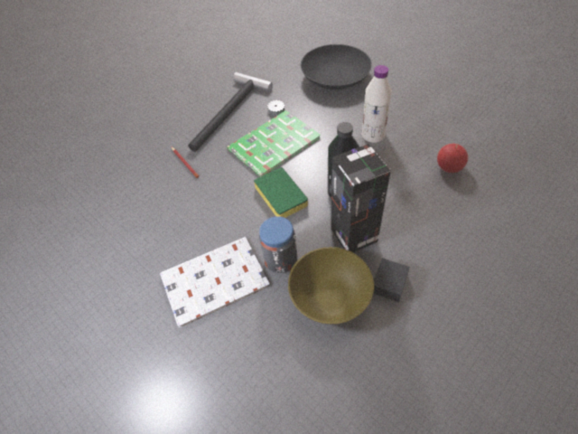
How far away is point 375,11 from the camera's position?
1.375 metres

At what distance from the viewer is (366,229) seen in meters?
0.777

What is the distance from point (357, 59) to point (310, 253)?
666 mm

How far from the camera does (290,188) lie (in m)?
0.903

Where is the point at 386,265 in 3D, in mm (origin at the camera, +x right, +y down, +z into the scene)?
(180, 89, 769)

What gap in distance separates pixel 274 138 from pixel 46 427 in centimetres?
70.9

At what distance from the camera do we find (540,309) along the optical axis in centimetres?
72.8

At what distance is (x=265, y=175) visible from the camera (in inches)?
36.59

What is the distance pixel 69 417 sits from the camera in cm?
68.0

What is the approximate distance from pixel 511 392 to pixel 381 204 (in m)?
0.362

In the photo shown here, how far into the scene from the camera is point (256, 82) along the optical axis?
114.0cm

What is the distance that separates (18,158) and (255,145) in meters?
0.574

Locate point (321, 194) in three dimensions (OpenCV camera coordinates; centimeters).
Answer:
(7.2, -4.8, 91.9)

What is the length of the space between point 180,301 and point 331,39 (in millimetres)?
925

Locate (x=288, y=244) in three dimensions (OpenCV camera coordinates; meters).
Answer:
(0.000, 0.048, 0.744)

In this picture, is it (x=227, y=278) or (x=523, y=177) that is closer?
(x=227, y=278)

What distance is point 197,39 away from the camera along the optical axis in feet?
4.368

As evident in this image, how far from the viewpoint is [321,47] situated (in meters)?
1.189

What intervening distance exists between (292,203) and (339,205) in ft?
0.475
